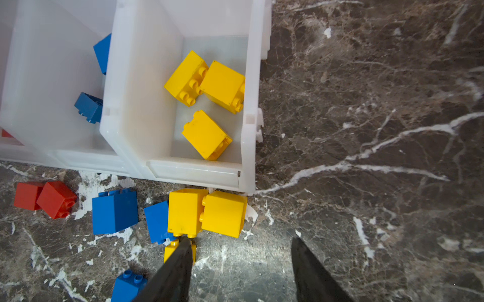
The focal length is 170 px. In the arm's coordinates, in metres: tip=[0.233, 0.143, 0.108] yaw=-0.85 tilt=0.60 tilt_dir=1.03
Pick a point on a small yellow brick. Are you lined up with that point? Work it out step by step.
Small yellow brick: pixel (202, 132)
Going straight down, the gripper lands at: (257, 207)
Gap right in the image ≈ -0.050 m
Gap up in the image ≈ 0.075 m
Image right, in the arm's axes = (cos(yaw), sin(yaw)) = (cos(-0.85), sin(-0.85)) = (0.660, -0.751)
Image up, in the arm's axes = (-sin(yaw), cos(yaw)) = (0.751, 0.660)
Move = gap right * image right + gap up * image up = -0.050 * (0.660, -0.751) + 0.075 * (0.751, 0.660) = (0.023, 0.087) m
New position = tip + move = (0.233, 0.143) + (0.023, 0.087) = (0.256, 0.230) m
Distance to move = sqrt(0.023^2 + 0.087^2) = 0.090 m
Lined up (within 0.02 m)? 0.090 >= 0.02, so no
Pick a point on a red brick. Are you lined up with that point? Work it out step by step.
Red brick: pixel (56, 200)
Going straight down, the gripper lands at: (257, 207)
Gap right in the image ≈ -0.265 m
Gap up in the image ≈ 0.003 m
Image right, in the arm's axes = (cos(yaw), sin(yaw)) = (cos(-0.85), sin(-0.85)) = (0.660, -0.751)
Image up, in the arm's axes = (-sin(yaw), cos(yaw)) = (0.751, 0.660)
Move = gap right * image right + gap up * image up = -0.265 * (0.660, -0.751) + 0.003 * (0.751, 0.660) = (-0.173, 0.201) m
New position = tip + move = (0.233, 0.143) + (-0.173, 0.201) = (0.060, 0.344) m
Distance to move = sqrt((-0.173)^2 + 0.201^2) = 0.265 m
Lined up (within 0.02 m)? 0.265 >= 0.02, so no
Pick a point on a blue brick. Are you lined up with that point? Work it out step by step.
Blue brick: pixel (115, 206)
Going straight down, the gripper lands at: (257, 207)
Gap right in the image ≈ -0.155 m
Gap up in the image ≈ 0.002 m
Image right, in the arm's axes = (cos(yaw), sin(yaw)) = (cos(-0.85), sin(-0.85)) = (0.660, -0.751)
Image up, in the arm's axes = (-sin(yaw), cos(yaw)) = (0.751, 0.660)
Move = gap right * image right + gap up * image up = -0.155 * (0.660, -0.751) + 0.002 * (0.751, 0.660) = (-0.101, 0.118) m
New position = tip + move = (0.233, 0.143) + (-0.101, 0.118) = (0.132, 0.261) m
Distance to move = sqrt((-0.101)^2 + 0.118^2) = 0.155 m
Lined up (within 0.02 m)? 0.155 >= 0.02, so no
